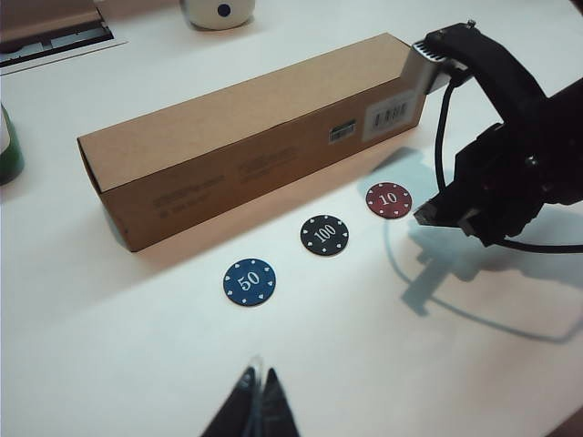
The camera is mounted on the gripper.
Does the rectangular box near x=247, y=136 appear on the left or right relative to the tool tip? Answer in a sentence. In the photo, the rectangular box near x=247, y=136 is found to the left of the gripper.
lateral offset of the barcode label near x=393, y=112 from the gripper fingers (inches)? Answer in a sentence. Lining my fingers up with the barcode label near x=393, y=112 takes a sideways move of 3.6 inches right.
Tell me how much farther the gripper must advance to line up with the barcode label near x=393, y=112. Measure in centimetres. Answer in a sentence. Moving straight along its axis, the tool tip reaches the level of the barcode label near x=393, y=112 after 31.0 centimetres.
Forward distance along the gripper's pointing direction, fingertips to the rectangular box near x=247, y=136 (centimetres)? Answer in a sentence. To be level with the rectangular box near x=247, y=136, the gripper must still advance 22.7 centimetres.
